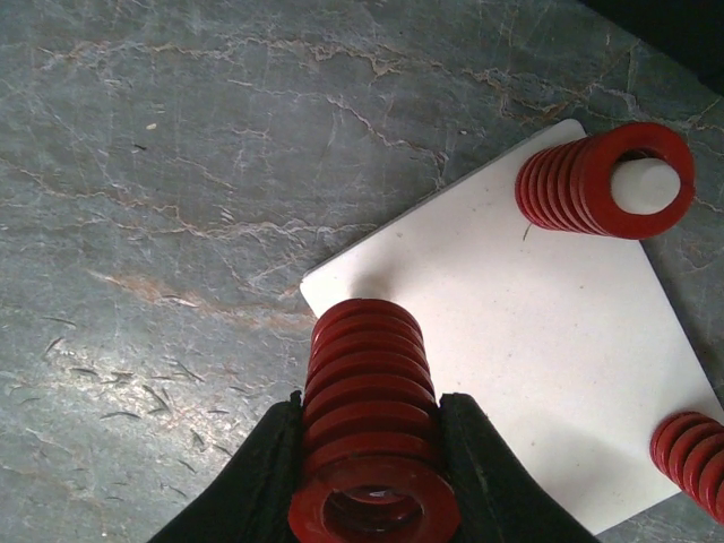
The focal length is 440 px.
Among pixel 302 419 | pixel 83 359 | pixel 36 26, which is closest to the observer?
pixel 302 419

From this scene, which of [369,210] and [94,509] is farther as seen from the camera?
[94,509]

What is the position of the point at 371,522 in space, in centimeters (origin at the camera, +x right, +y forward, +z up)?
(0.3, 9.2, -5.3)

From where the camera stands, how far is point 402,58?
168mm

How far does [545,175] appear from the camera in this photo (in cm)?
13.6

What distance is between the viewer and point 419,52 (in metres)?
0.168

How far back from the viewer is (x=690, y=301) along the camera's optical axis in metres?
0.186

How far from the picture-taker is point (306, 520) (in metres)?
0.083

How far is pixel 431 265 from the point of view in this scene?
0.544 ft

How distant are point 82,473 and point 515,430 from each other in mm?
192

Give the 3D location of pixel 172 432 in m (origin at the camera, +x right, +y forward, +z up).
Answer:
(-0.083, 0.194, -0.073)

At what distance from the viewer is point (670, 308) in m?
0.171

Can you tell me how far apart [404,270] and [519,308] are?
48 mm

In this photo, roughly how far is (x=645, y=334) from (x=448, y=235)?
0.293ft

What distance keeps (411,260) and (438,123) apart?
0.182 feet

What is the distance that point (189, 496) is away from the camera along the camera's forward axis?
0.199 metres

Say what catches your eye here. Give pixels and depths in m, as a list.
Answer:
- large red spring [368, 396]: 0.094 m
- white base plate [532, 328]: 0.171 m
